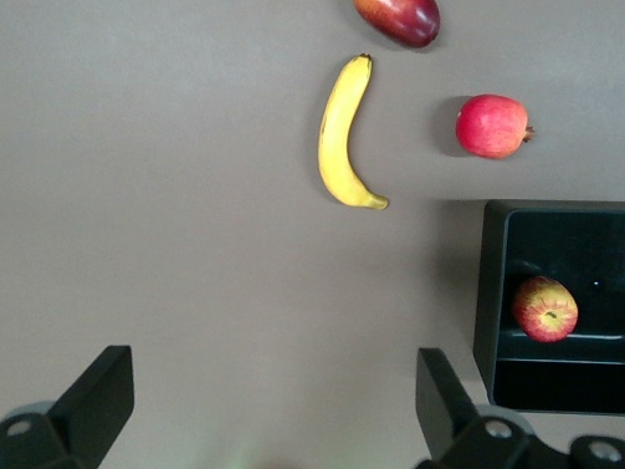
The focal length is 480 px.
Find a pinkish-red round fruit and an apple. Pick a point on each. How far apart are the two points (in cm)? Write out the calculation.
Pinkish-red round fruit: pixel (492, 128), depth ≈ 53.6 cm
Apple: pixel (544, 306), depth ≈ 56.7 cm
Difference across the image ≈ 21.9 cm
Depth difference = 56.7 - 53.6 = 3.1 cm
Distance = √(difference across the image² + depth difference²) = √(21.9² + 3.1²) = 22.1 cm
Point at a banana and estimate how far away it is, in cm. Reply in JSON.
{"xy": [338, 173], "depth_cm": 59.0}
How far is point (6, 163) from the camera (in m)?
0.65
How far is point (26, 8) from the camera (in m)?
0.61
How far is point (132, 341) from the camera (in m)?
0.68
